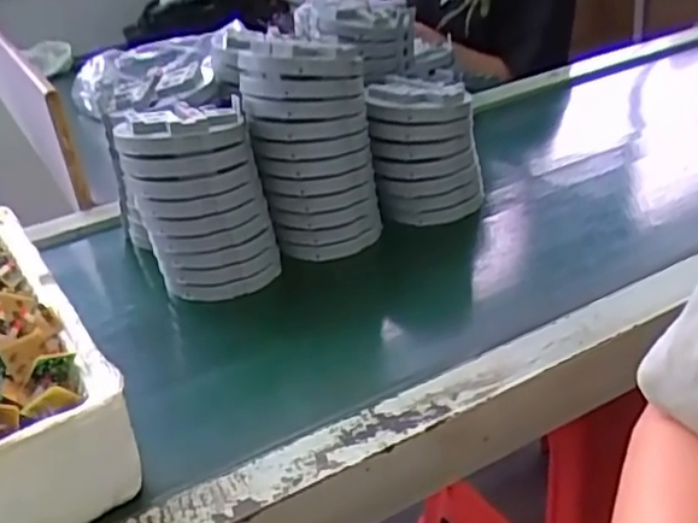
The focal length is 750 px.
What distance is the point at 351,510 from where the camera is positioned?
45.0 centimetres

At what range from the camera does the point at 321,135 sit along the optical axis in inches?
24.30

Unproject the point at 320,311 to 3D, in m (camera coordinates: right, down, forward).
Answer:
(-0.027, 0.046, 0.691)

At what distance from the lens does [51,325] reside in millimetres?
476

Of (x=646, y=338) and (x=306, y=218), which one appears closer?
(x=646, y=338)

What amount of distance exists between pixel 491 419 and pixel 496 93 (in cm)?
65.9

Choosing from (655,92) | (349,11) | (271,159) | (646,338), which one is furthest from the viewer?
(655,92)

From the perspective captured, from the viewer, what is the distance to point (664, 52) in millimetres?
1306

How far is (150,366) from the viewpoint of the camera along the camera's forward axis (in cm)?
57.2

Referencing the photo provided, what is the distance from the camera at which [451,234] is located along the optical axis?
2.440ft

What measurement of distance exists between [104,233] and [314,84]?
310mm

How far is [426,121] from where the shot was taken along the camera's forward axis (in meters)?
0.678

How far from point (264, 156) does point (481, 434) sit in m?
0.290

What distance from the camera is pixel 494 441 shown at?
0.509 m

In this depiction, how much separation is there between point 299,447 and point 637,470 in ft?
0.628

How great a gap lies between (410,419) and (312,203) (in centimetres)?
24.3

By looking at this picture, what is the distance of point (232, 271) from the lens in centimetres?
63.2

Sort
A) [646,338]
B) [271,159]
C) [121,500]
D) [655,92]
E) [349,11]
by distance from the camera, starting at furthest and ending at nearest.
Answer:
[655,92] → [349,11] → [271,159] → [646,338] → [121,500]

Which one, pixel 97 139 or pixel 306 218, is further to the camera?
pixel 97 139

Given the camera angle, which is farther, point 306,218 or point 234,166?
point 306,218

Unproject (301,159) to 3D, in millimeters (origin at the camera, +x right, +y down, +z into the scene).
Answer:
(-39, -85, 629)

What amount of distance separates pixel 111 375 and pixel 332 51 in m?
0.331

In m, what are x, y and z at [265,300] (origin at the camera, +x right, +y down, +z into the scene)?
(-0.074, 0.035, 0.665)
